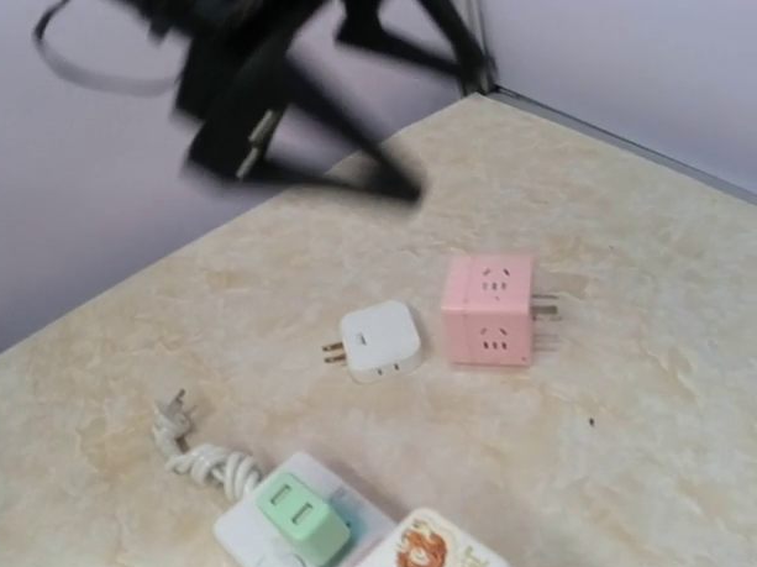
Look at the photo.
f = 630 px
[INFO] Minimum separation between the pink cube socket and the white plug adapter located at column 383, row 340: 2.0cm
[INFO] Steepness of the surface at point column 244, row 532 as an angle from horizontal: 3°
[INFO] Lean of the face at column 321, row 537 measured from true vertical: 5°
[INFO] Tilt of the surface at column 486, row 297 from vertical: 88°
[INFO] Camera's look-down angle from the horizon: 40°
